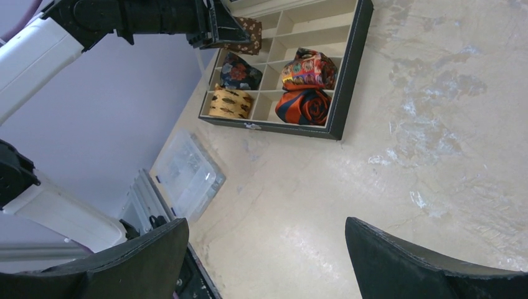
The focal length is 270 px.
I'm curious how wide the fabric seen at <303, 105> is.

3.1 inches

